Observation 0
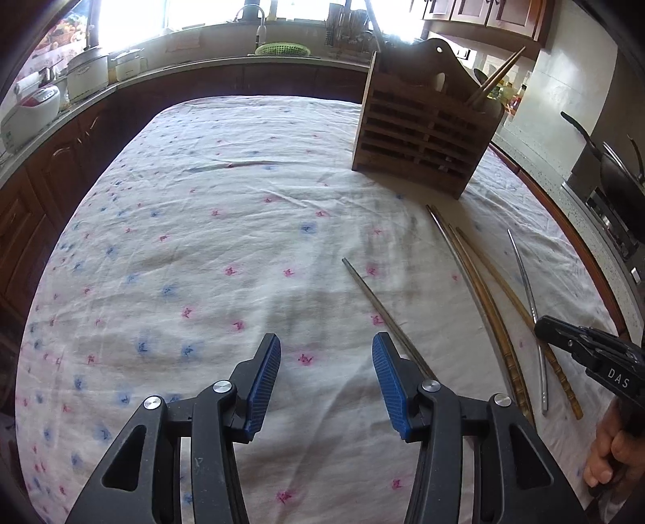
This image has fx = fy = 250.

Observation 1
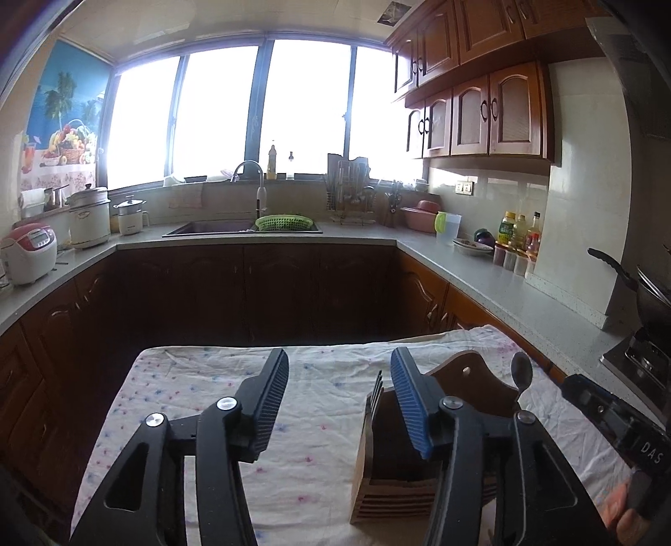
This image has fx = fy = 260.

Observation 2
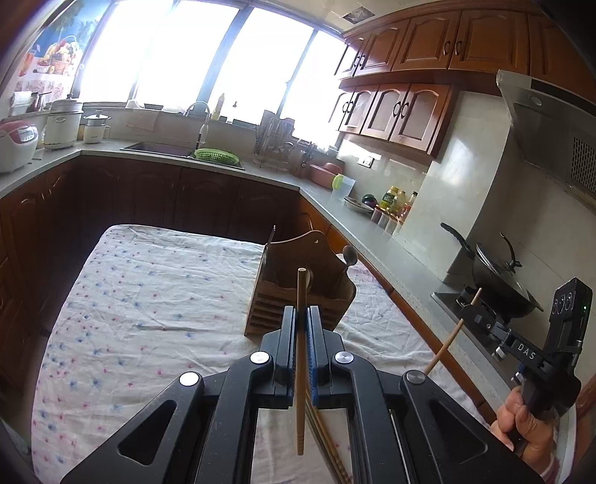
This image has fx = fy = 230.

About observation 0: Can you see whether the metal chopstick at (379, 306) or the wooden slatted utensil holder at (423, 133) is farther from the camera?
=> the wooden slatted utensil holder
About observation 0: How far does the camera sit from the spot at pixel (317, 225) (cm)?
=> ~21.4 centimetres
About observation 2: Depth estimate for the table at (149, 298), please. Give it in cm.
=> ~36.9 centimetres
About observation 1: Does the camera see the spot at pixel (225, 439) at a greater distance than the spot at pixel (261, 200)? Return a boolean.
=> false
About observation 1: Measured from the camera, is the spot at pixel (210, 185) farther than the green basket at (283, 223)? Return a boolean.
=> true
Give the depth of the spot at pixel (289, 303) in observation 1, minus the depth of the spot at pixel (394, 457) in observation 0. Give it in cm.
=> 121.4 centimetres
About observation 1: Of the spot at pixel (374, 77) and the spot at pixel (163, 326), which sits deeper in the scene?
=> the spot at pixel (374, 77)
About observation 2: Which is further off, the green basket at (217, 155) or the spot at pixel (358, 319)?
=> the green basket at (217, 155)
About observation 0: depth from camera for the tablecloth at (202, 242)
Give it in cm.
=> ~18.4 centimetres
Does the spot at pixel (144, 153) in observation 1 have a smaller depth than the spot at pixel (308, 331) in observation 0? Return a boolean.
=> false
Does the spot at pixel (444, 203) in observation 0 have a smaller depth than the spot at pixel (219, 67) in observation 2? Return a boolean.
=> true
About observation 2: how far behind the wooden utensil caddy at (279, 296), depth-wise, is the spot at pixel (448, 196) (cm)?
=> ~55.0 centimetres
